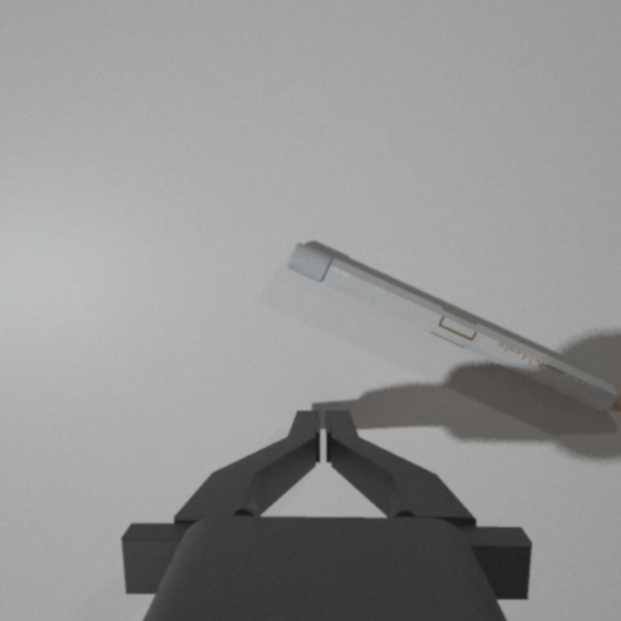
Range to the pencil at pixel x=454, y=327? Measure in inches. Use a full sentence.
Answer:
Seen from the camera, the pencil at pixel x=454, y=327 lies at a depth of 5.9 inches.
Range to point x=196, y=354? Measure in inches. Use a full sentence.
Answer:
Seen from the camera, point x=196, y=354 lies at a depth of 6.6 inches.
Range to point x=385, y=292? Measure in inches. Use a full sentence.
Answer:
Seen from the camera, point x=385, y=292 lies at a depth of 5.9 inches.
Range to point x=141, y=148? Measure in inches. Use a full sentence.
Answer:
Seen from the camera, point x=141, y=148 lies at a depth of 6.1 inches.
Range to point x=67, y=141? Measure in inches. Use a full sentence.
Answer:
Seen from the camera, point x=67, y=141 lies at a depth of 6.2 inches.
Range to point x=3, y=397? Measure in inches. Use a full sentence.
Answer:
Seen from the camera, point x=3, y=397 lies at a depth of 6.9 inches.
